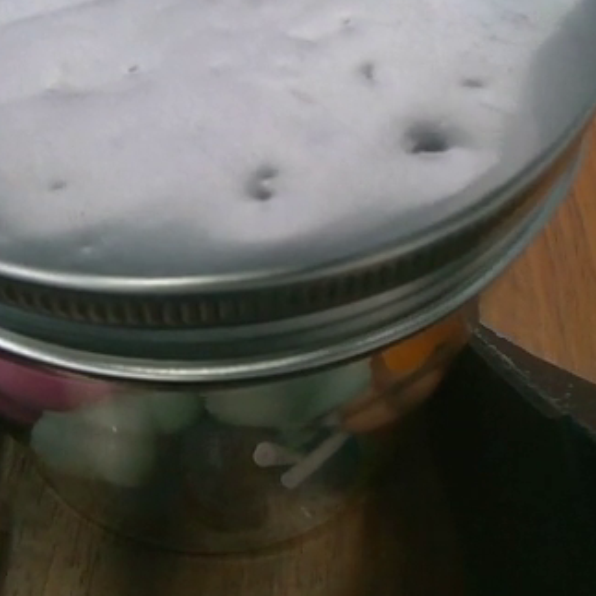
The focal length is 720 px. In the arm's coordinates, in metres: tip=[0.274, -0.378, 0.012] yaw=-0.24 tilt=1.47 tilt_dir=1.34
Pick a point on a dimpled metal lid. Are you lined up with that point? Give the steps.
Dimpled metal lid: pixel (181, 24)
Where the gripper would land, going straight down: (213, 316)
Offset right in the image ≈ 0.002 m
Offset up in the image ≈ -0.018 m, after correcting for the viewing angle (in raw pixels, the point is above the landing spot)
Image right, in the arm's axes = (cos(yaw), sin(yaw)) = (cos(-0.24), sin(-0.24)) = (0.971, -0.238)
Image up, in the arm's axes = (-sin(yaw), cos(yaw)) = (0.238, 0.971)
Move = offset right × image right + offset up × image up = 0.002 × (0.971, -0.238) + (-0.018) × (0.238, 0.971) = (-0.002, -0.018) m
Goal = tip + move = (0.274, -0.378) + (-0.002, -0.018) = (0.272, -0.396) m
Distance to move = √((-0.002)² + (-0.018)²) = 0.018 m
Lined up (within 0.02 m)? 0.018 < 0.02, so yes
